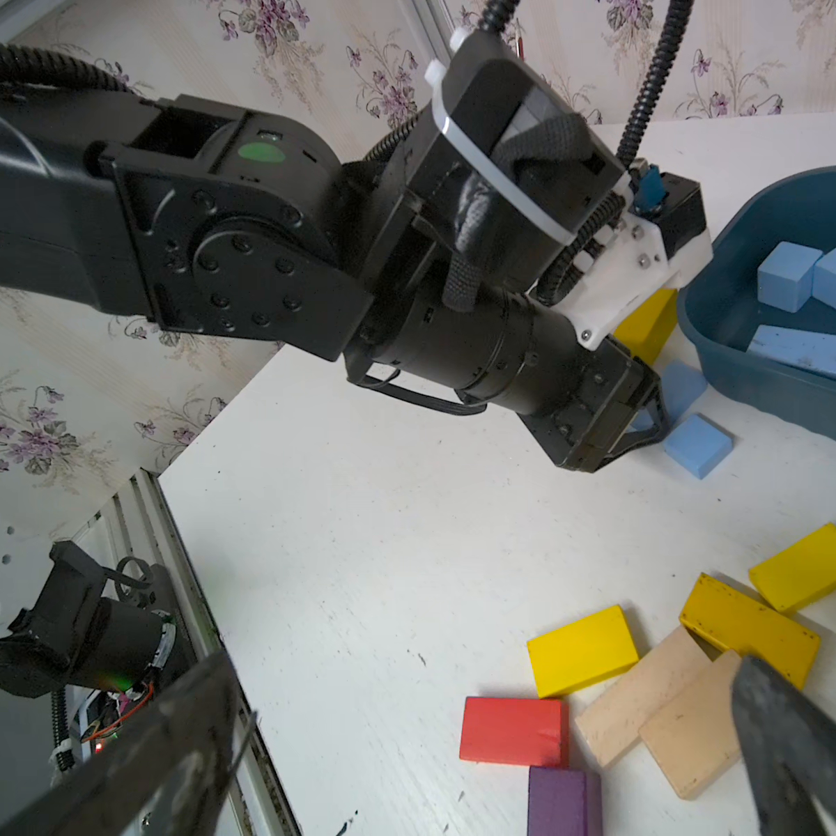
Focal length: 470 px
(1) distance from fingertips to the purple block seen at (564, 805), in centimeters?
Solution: About 18.0 cm from the purple block seen at (564, 805).
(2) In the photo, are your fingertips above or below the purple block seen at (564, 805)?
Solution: In the photo, the fingertips are above the purple block seen at (564, 805).
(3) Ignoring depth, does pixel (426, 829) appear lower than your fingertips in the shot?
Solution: Yes.
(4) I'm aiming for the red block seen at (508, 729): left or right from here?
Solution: Confirmed: right.
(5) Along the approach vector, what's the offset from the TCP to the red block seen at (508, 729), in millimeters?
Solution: Approx. 98 mm.
